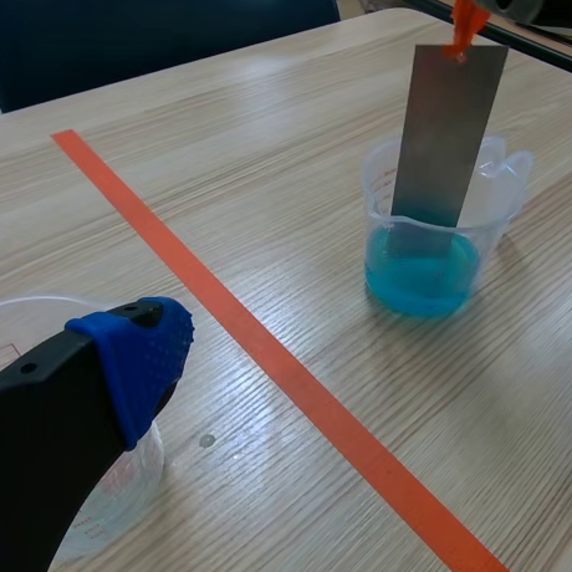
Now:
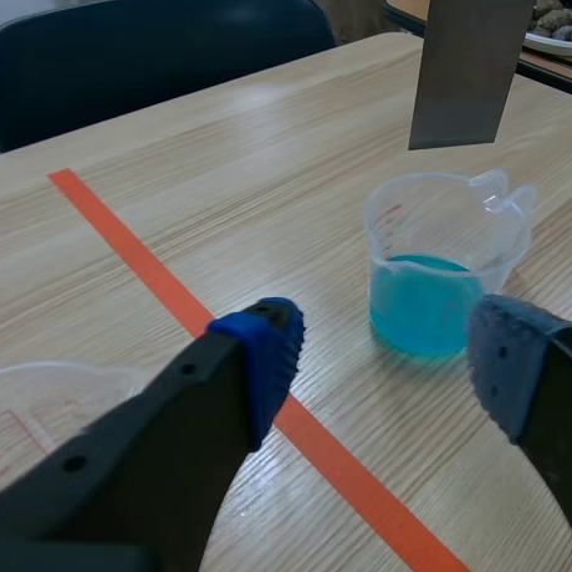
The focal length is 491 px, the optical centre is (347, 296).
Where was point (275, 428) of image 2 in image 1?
[269, 378]
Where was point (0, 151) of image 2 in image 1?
[2, 110]
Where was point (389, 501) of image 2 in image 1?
[378, 450]
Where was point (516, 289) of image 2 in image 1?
[511, 257]
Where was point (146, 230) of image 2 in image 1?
[147, 191]
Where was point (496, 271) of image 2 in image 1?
[488, 234]
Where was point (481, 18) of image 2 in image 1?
out of view
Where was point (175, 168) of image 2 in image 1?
[178, 132]
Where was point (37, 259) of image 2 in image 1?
[40, 214]
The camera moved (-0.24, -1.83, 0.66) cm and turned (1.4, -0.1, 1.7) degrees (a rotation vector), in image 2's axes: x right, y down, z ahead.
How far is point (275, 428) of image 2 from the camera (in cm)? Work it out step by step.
In image 1: (269, 378)
Lens distortion: small
Corrected for the turn = (269, 378) rotated by (-1.4, 0.1, -1.7) degrees = (272, 393)
Parallax in y = 393 - 428 = -35 px
Pixels from centre = 393 - 296 = 97 px
Depth = (focal length * move down - pixels from centre * move ahead) / parallax = (491 * (-1.83) - 97 * 0.66) / (-35) = (-898.53 - 64.02) / (-35) = -962.55 / (-35) = 27.5 cm
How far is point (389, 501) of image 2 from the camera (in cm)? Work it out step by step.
In image 1: (378, 450)
Lens distortion: small
Corrected for the turn = (378, 450) rotated by (-1.4, 0.1, -1.7) degrees = (384, 462)
Parallax in y = 462 - 501 = -39 px
Pixels from centre = 462 - 296 = 166 px
Depth = (focal length * move down - pixels from centre * move ahead) / parallax = (491 * (-1.83) - 166 * 0.66) / (-39) = (-898.53 - 109.56) / (-39) = -1008.09 / (-39) = 25.8 cm
